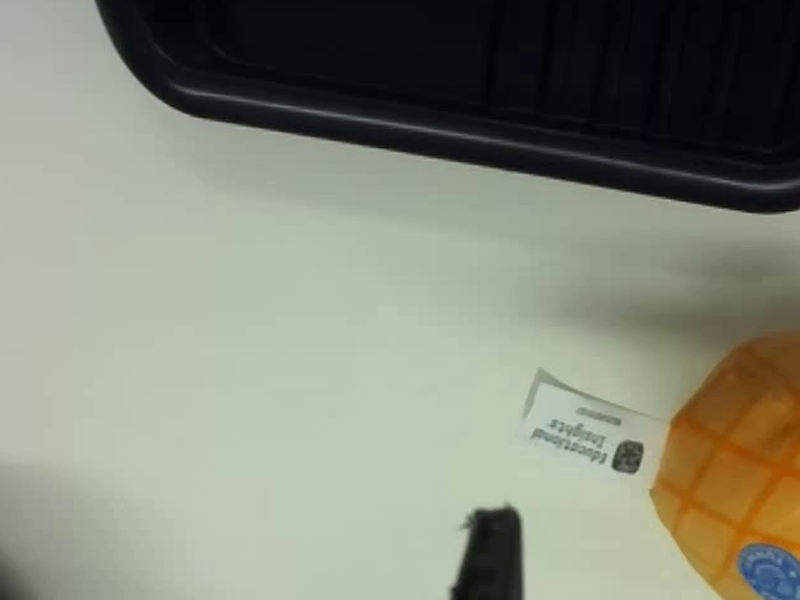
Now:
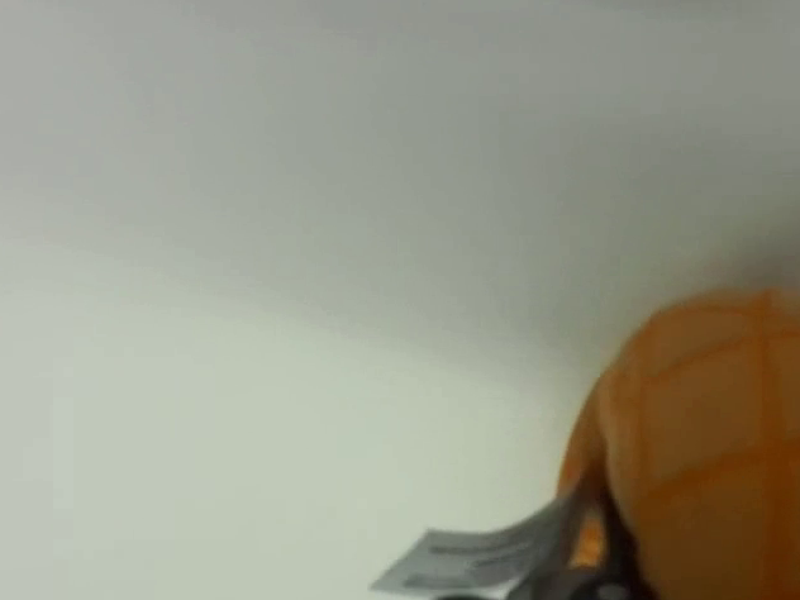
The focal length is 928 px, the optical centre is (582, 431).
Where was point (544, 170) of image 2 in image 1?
[653, 363]
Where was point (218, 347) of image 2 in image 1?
[450, 478]
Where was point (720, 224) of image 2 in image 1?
hidden
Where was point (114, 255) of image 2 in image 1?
[384, 426]
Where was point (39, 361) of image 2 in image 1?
[333, 493]
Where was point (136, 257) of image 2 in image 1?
[398, 427]
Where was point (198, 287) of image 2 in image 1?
[437, 443]
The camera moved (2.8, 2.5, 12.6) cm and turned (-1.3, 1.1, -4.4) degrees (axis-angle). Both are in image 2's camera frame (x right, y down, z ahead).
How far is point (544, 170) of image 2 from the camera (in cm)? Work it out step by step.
Match in image 1: (653, 363)
Lens distortion: small
Corrected for the turn = (653, 363) rotated by (1.3, -1.1, 4.4) degrees = (641, 347)
Shift in y = 347 - 170 = 177 px
Pixels from centre = 347 - 431 = -84 px
Depth = (focal length × move down - pixels from centre × move ahead) / shift = (928 × 2.5 - (-84) × 12.6) / 177 = (2320 - (-1058.4)) / 177 = 3378.4 / 177 = 19.1 cm
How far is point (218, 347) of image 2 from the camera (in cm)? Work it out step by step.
Match in image 1: (450, 478)
Lens distortion: small
Corrected for the turn = (450, 478) rotated by (1.3, -1.1, 4.4) degrees = (429, 446)
Shift in x = 429 - 218 = 211 px
Pixels from centre = 429 - 582 = -153 px
Depth = (focal length × move right - pixels from centre × move ahead) / shift = (928 × 2.8 - (-153) × 12.6) / 211 = (2598.4 - (-1927.8)) / 211 = 4526.2 / 211 = 21.5 cm
